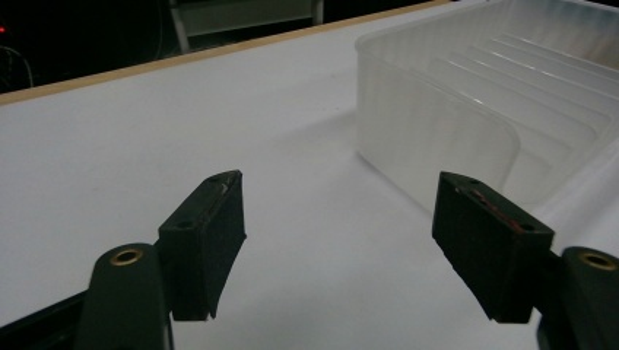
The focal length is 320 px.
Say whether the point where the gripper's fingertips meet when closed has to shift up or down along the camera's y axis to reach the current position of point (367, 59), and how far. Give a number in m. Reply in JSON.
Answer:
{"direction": "up", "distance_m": 0.079}

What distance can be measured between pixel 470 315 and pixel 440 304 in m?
0.02

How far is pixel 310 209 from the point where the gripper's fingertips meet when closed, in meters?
0.11

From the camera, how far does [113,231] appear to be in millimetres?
207

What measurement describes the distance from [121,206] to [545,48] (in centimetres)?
38.9

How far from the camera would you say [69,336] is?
5.8 cm

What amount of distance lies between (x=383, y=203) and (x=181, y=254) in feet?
0.58

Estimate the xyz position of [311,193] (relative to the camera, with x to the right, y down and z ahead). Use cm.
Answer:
(0.3, 1.4, 23.4)

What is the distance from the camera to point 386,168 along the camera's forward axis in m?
0.24

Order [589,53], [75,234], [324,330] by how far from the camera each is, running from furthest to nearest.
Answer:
[589,53]
[75,234]
[324,330]

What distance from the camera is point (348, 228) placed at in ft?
0.69

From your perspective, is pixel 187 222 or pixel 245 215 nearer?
pixel 187 222

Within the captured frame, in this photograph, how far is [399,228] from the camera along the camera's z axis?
21.1 cm

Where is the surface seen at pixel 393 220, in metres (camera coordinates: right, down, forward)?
(0.058, 0.032, 0.216)

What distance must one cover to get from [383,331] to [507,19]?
1.000 feet

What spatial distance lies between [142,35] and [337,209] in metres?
1.63

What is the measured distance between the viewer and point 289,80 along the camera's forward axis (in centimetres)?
35.6

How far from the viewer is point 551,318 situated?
0.213ft

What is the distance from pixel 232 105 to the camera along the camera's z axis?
0.32 metres

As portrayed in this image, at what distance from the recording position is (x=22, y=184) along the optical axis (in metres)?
0.24

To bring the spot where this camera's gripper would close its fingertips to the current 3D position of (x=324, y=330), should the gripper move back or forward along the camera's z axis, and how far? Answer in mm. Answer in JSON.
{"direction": "forward", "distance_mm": 51}

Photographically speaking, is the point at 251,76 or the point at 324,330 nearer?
the point at 324,330

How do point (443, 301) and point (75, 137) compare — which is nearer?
point (443, 301)

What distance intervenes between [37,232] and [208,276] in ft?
0.68

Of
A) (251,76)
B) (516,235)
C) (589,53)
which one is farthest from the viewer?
(251,76)

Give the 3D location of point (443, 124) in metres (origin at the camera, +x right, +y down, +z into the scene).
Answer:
(0.074, -0.027, 0.172)

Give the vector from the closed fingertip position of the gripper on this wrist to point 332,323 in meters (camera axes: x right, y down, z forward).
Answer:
(0.002, 0.072, 0.054)
